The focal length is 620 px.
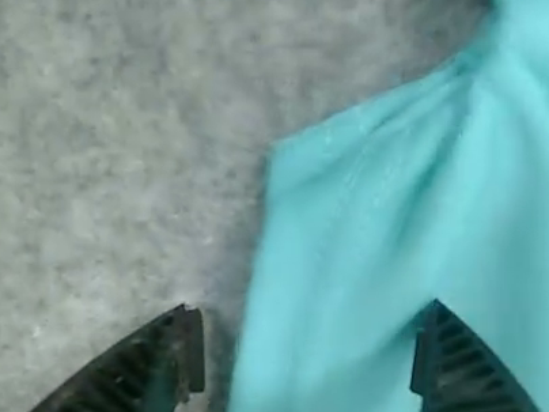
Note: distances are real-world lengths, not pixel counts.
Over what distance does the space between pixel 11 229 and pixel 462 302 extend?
3.44 inches

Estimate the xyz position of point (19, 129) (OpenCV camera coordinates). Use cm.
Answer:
(-4.4, -1.3, 10.6)

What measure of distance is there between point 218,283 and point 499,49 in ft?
0.220

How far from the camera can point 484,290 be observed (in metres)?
0.122

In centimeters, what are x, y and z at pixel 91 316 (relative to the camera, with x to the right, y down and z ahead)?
(-3.7, 2.2, 12.1)

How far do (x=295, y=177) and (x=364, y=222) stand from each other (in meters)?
0.016

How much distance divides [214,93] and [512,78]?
0.053 m

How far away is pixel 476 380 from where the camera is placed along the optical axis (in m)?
0.102

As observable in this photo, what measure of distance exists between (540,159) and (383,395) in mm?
54

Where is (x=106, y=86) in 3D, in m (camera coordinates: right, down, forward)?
(-0.029, -0.021, 0.105)

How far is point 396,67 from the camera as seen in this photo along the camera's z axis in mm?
114

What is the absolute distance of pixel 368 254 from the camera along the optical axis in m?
0.119

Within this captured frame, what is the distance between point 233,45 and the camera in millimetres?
107

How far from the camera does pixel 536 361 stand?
0.123 metres

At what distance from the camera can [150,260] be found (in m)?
0.119

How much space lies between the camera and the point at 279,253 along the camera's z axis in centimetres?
12.0

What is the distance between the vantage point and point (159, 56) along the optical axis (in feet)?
0.345

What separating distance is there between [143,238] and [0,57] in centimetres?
4.0
